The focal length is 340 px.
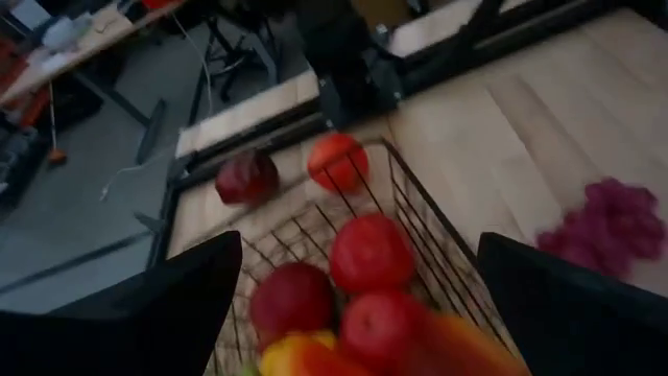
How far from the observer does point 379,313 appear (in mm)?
248

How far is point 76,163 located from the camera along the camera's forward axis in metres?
3.455

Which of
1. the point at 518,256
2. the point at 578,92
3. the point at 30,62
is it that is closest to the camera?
the point at 518,256

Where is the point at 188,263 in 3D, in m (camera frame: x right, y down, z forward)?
(-0.035, 0.017, 0.079)

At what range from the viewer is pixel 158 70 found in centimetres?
392.7

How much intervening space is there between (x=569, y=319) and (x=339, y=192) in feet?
1.171

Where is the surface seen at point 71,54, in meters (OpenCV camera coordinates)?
(-1.735, -0.894, 2.189)

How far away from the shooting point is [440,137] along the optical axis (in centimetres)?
44.1

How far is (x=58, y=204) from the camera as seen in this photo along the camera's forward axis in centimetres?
310.4

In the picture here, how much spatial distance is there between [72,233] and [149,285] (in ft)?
11.036

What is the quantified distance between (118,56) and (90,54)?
103.45 inches

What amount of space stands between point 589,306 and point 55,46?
3.162 meters

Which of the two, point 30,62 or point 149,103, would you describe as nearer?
point 30,62

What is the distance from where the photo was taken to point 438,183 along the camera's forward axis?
1.327ft

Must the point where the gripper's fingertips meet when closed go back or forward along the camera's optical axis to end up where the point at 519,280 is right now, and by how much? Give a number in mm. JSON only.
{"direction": "back", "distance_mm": 22}

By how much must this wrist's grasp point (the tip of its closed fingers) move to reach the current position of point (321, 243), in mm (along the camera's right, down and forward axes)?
(-27, 45, 302)

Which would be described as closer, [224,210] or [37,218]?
[224,210]

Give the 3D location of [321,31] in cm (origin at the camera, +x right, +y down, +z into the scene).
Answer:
(-1.7, -19.5, 41.2)

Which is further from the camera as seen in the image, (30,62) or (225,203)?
(30,62)

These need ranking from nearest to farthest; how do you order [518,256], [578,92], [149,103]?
[518,256] → [578,92] → [149,103]

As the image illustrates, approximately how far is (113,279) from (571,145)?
2.526 meters

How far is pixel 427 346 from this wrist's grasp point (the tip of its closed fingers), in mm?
120

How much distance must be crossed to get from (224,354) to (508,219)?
1.134ft

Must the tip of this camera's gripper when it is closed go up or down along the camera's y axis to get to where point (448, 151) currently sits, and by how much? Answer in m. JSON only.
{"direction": "up", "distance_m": 0.069}

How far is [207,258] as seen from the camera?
8.2 centimetres

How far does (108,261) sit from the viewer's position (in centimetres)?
228.3

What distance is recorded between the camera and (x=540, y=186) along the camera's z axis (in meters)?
0.352
